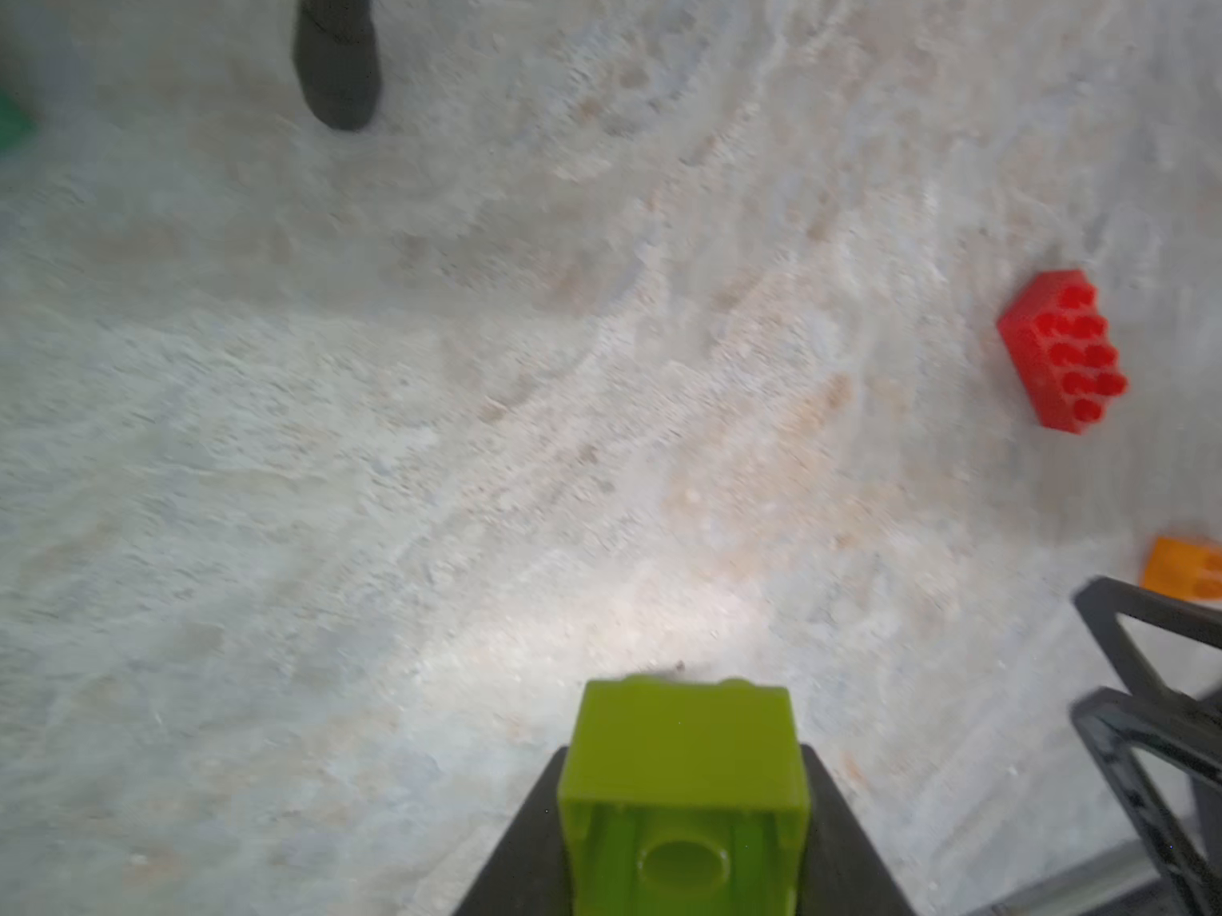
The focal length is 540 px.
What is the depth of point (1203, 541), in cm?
32.4
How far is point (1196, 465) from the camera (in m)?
0.306
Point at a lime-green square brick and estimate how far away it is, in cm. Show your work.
Pixel: (681, 790)
Edge pixels: (558, 796), (809, 796)
Size in the image = 809 - 558 = 251 px
Real size ≈ 3.2 cm
Depth = focal length * real size / size in the image = 540 * 3.2 / 251 = 6.9 cm
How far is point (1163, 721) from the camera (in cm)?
15.7
